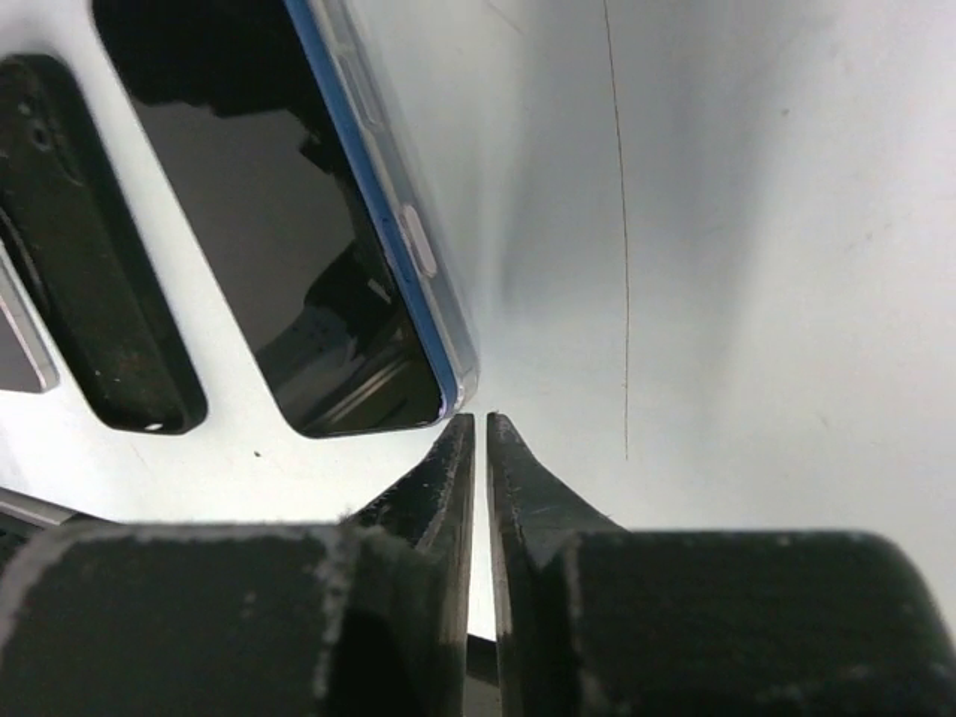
1. For the next grasp on the phone case near (330, 38), shift left or shift right?
Left.
2. gripper pushed 13 centimetres where it points... still short of the phone case near (330, 38)? True or false?
False.
